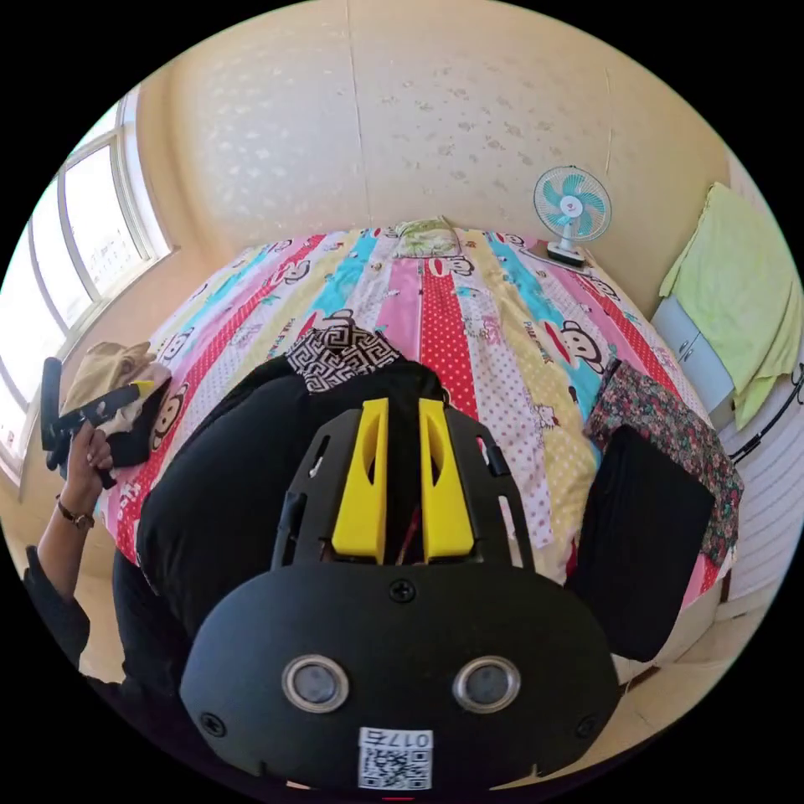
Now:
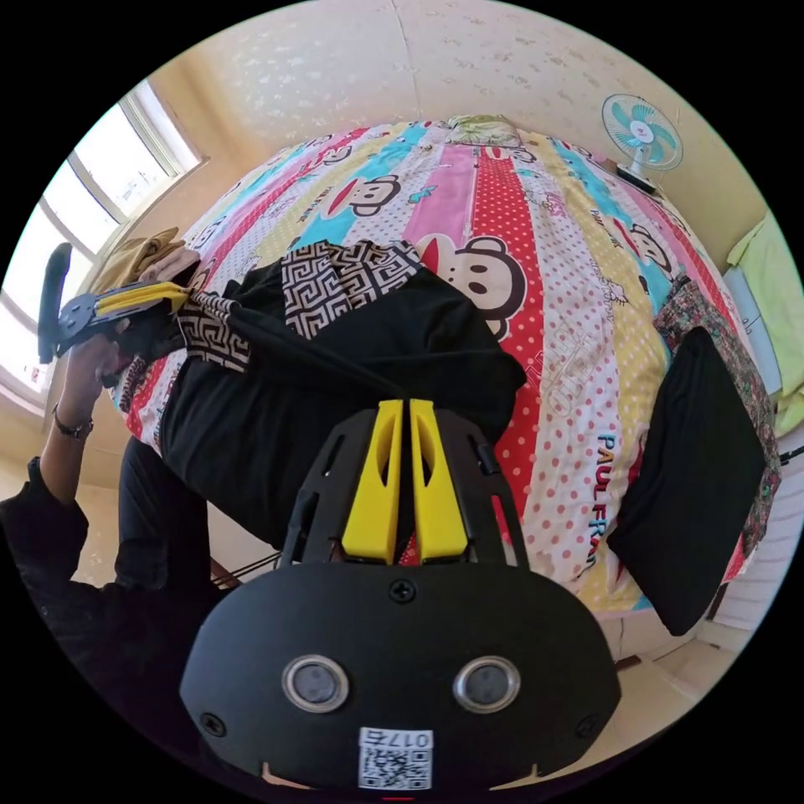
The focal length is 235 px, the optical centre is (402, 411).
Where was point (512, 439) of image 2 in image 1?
hidden
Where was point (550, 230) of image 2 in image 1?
[487, 365]
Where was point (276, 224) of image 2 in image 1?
[245, 359]
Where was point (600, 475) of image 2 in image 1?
hidden
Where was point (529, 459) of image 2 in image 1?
hidden
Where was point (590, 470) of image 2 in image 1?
hidden
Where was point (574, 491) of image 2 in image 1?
hidden
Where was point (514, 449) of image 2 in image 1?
hidden
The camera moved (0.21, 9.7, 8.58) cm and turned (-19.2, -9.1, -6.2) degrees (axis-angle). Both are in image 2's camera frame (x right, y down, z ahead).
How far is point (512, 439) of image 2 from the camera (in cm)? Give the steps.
Same point in image 1: hidden, so can't triangulate
Depth ~ 20.8 cm
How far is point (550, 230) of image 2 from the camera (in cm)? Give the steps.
Same point in image 1: (487, 365)
Lens distortion: too large to triangulate
Depth ~ 27.9 cm
